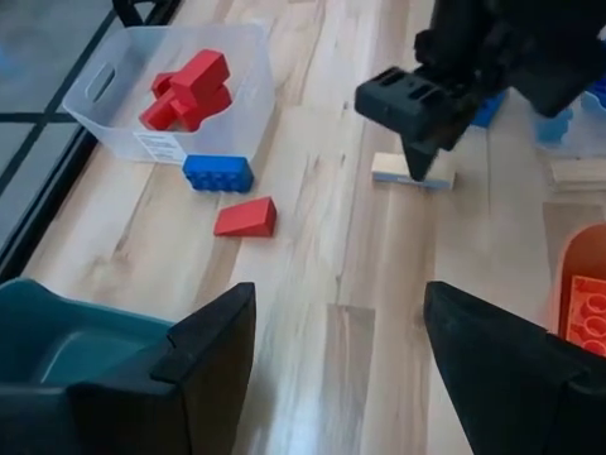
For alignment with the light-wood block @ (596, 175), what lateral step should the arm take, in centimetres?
23.7 cm to the right.
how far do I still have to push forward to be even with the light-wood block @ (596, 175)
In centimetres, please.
24.1 cm.
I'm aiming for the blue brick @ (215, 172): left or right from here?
Left.
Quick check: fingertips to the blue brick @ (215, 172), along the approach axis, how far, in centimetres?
30.0 cm.
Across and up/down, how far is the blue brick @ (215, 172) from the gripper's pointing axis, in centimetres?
9.6 cm to the left and 2.7 cm down.
